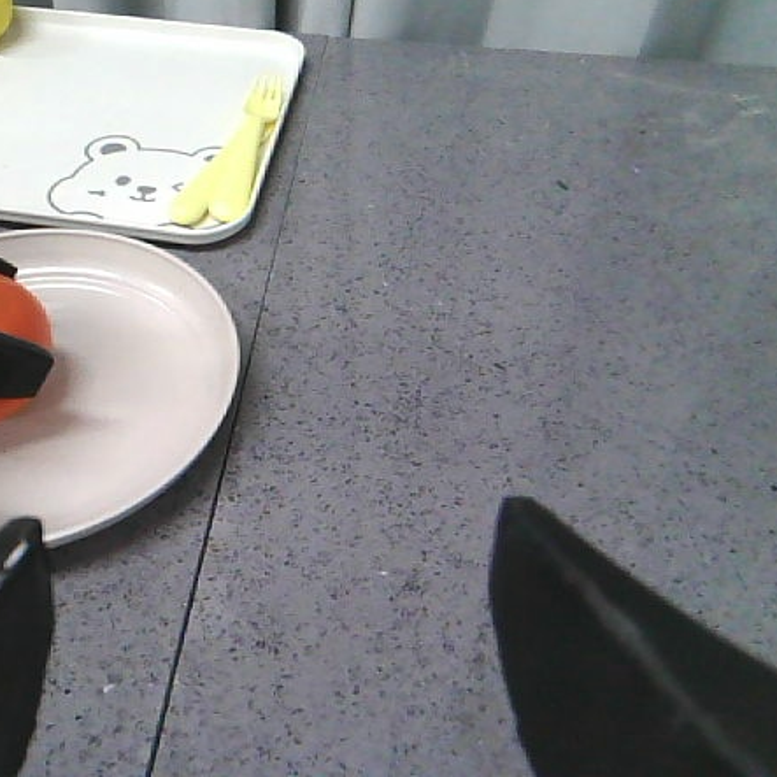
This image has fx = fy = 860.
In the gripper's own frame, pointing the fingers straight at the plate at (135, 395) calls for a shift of 6.6 cm to the left and 9.8 cm down.
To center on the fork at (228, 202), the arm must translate left.
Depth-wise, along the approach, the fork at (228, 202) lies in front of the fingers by 40.4 cm.
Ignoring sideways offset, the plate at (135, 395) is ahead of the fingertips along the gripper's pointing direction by 27.3 cm.
